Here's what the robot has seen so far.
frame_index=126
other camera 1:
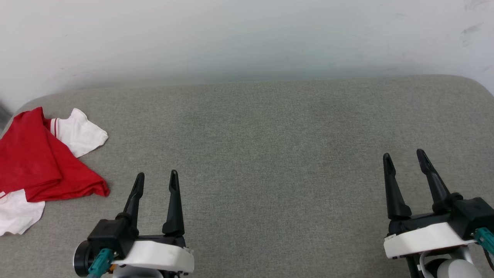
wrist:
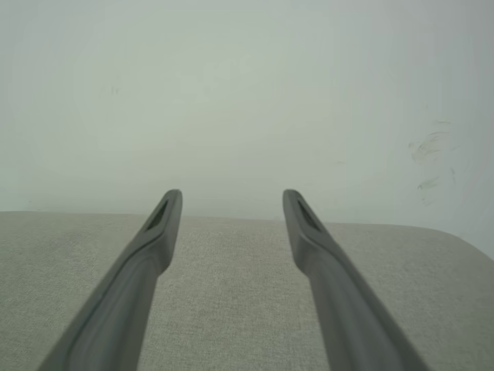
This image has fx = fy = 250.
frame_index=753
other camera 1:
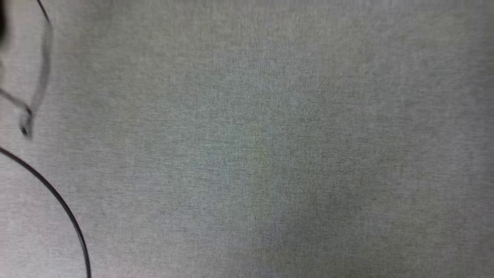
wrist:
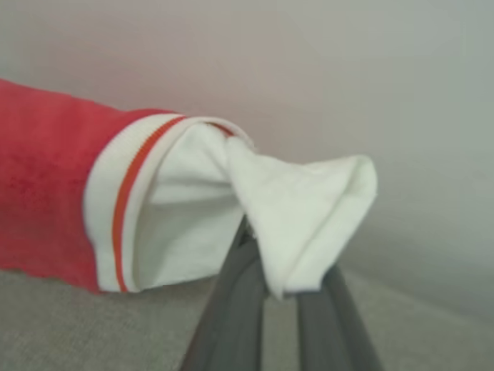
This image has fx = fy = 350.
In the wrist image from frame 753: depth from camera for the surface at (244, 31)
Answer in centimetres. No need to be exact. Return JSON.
{"answer_cm": 26}

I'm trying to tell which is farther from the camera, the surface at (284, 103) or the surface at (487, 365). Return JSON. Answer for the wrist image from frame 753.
{"answer": "surface at (284, 103)"}

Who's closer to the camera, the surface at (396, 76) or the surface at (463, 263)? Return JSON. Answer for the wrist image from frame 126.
{"answer": "surface at (463, 263)"}

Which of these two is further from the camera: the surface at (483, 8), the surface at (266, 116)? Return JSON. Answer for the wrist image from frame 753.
{"answer": "surface at (266, 116)"}

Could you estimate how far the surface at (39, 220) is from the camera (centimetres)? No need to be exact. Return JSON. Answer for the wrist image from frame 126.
{"answer_cm": 49}

